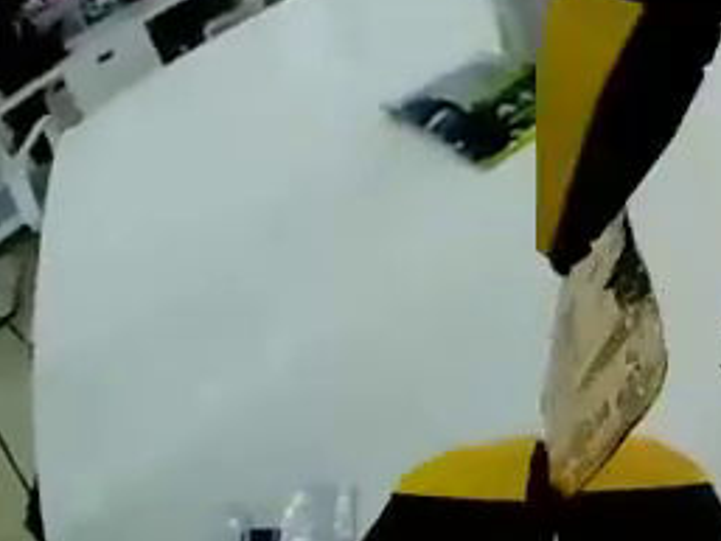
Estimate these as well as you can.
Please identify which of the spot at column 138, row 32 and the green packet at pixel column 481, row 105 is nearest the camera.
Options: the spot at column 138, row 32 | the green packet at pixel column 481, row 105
the green packet at pixel column 481, row 105
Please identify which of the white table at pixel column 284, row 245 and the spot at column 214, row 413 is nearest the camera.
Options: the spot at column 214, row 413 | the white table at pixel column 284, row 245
the spot at column 214, row 413
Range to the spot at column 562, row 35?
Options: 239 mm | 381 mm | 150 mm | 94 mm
94 mm
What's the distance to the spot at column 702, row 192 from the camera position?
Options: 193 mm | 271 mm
271 mm
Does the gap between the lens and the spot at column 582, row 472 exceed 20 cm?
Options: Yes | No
No
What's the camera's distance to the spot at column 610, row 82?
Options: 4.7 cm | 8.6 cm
8.6 cm
